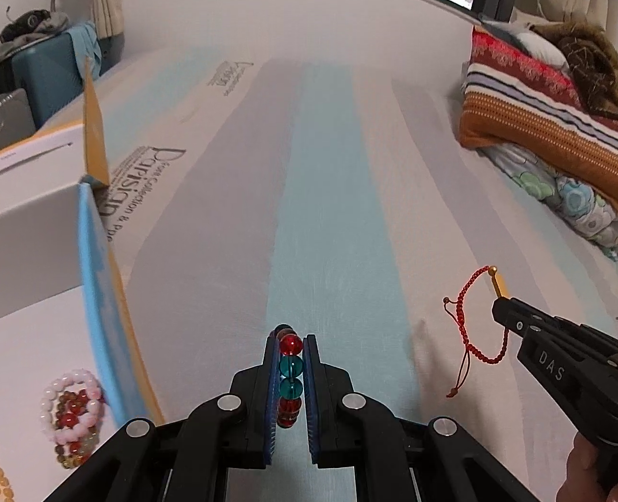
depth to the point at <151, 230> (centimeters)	31
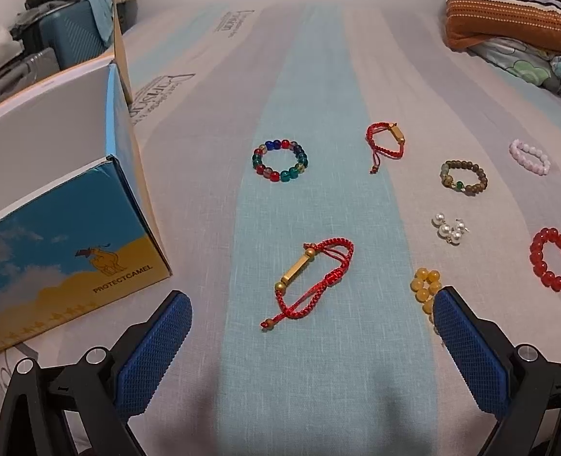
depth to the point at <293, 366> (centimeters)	18
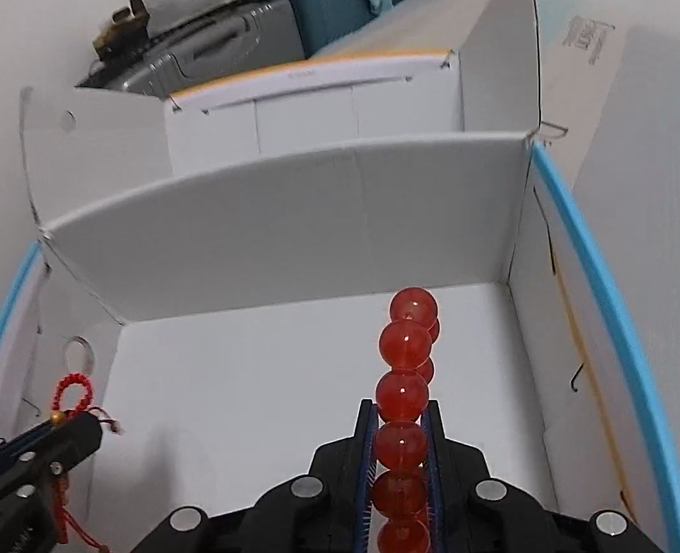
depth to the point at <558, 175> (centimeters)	16
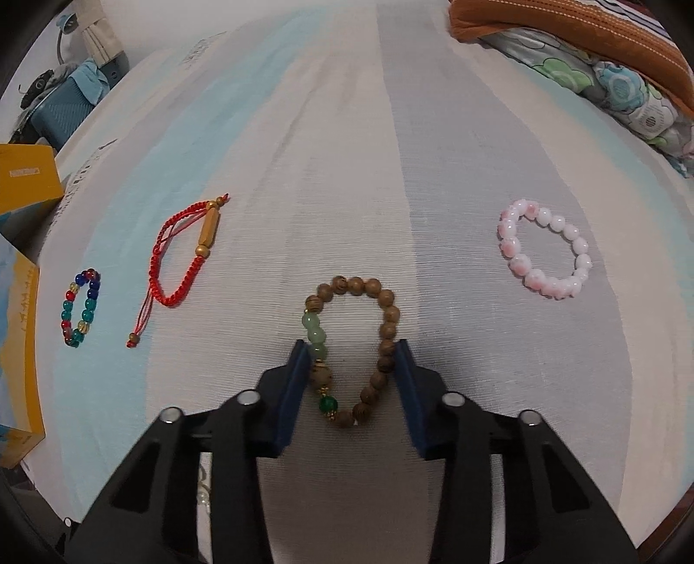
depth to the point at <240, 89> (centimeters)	27
